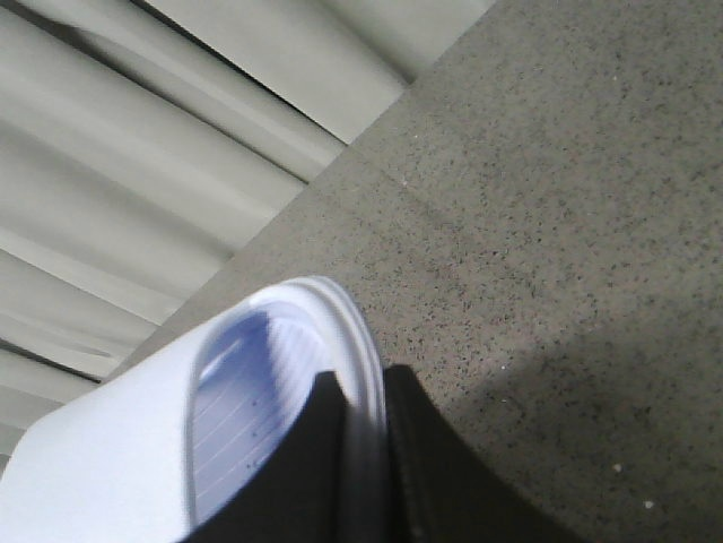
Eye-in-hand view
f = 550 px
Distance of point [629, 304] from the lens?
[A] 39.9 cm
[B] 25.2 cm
[B]
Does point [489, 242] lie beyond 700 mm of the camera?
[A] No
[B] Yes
[A]
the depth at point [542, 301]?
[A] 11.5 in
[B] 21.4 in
[A]
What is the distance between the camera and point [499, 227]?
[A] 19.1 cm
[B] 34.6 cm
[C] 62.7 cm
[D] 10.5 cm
[B]
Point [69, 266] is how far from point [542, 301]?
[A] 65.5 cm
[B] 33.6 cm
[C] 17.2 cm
[A]
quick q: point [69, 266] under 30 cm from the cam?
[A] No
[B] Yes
[A]
